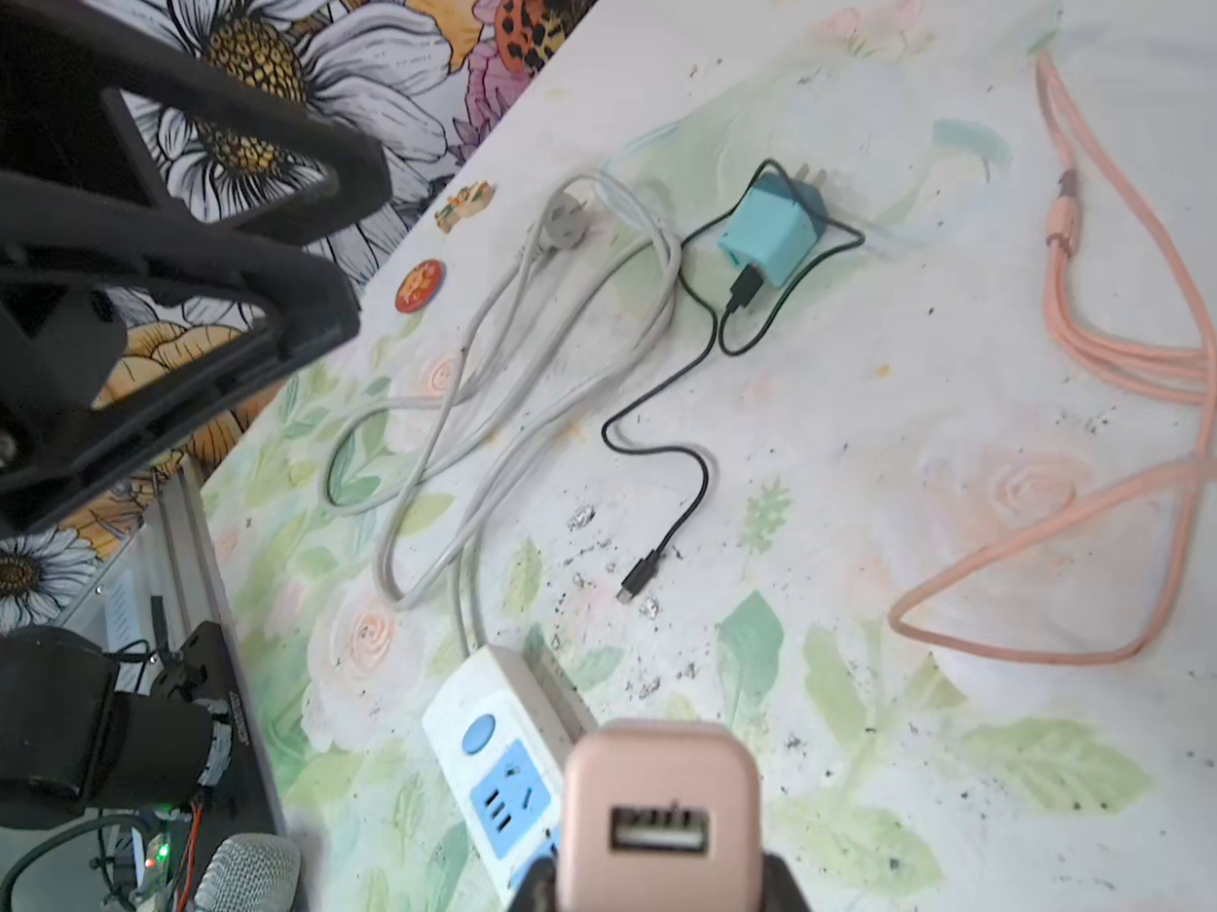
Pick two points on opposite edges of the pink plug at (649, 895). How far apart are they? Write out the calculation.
Real size ≈ 2.5 cm
Edge pixels: (556, 895), (761, 895)
Size in the image = 761 − 556 = 205 px
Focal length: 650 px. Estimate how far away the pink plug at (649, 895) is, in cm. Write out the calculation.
Depth = focal length × real size ÷ size in the image = 650 × 2.5 ÷ 205 = 7.9 cm
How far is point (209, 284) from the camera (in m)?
0.118
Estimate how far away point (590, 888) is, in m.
0.081
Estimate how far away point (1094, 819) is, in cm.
21.0
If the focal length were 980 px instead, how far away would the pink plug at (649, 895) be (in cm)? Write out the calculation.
Depth = focal length × real size ÷ size in the image = 980 × 2.5 ÷ 205 = 12.0 cm
